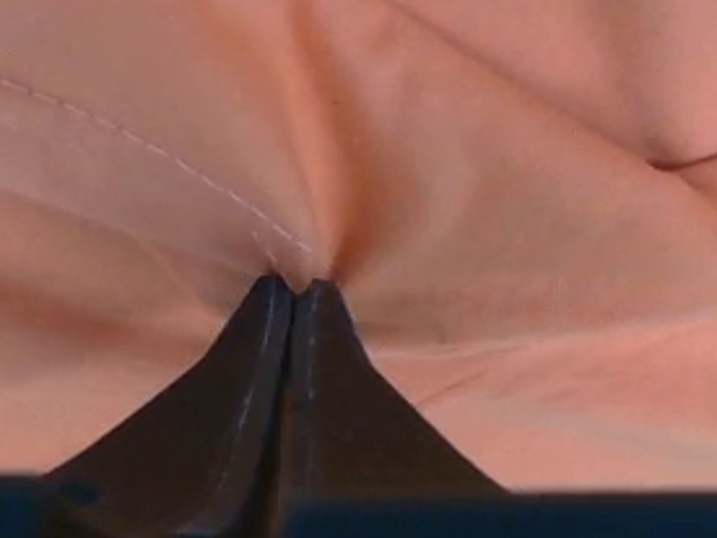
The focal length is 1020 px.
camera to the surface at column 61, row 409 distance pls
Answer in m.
The estimated depth of the surface at column 61, row 409 from the camera is 0.162 m.
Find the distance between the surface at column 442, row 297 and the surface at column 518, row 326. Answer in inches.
As the crow flies, the surface at column 442, row 297 to the surface at column 518, row 326 is 0.5 in.
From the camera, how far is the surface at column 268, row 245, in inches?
The surface at column 268, row 245 sits 5.6 in from the camera.
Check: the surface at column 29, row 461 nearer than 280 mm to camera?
Yes
